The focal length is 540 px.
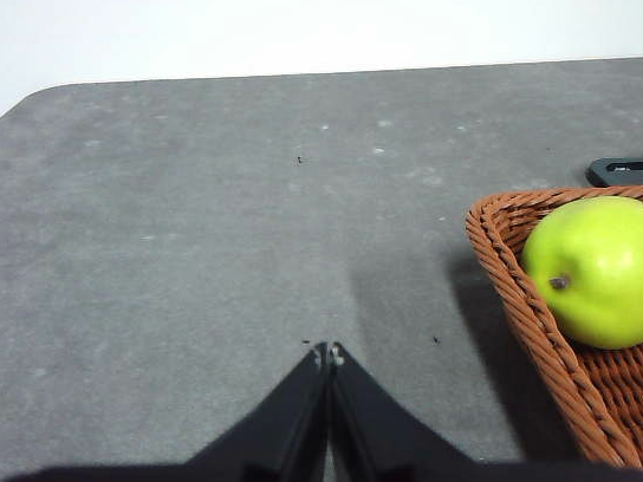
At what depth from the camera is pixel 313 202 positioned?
17.40 inches

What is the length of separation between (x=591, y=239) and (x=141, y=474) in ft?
0.76

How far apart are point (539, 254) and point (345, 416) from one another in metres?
0.19

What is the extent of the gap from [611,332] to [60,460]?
0.26m

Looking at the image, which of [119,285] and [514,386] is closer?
[514,386]

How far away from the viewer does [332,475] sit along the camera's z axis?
0.23 m

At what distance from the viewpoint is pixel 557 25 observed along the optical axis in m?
0.74

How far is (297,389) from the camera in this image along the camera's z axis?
103mm

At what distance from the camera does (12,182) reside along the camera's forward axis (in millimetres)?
490

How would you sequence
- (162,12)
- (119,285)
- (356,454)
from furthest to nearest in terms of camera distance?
(162,12)
(119,285)
(356,454)

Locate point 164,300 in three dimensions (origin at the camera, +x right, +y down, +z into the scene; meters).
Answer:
(-0.099, 0.038, 0.340)

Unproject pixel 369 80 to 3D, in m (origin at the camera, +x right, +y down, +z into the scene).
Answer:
(0.063, -0.211, 0.712)

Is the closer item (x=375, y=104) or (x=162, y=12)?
(x=375, y=104)

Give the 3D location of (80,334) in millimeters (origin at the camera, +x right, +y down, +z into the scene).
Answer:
(-141, 55, 317)

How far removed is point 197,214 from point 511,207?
0.795 feet

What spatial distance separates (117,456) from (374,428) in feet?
0.66

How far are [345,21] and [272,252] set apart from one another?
0.45 metres

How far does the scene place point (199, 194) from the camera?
0.46m

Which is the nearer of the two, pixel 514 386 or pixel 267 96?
pixel 514 386

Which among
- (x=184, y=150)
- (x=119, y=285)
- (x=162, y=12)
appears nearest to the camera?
(x=119, y=285)

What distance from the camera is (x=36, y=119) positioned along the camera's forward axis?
62.6 cm

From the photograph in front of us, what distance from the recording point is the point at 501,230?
299 mm

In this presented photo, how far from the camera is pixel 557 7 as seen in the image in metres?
0.72
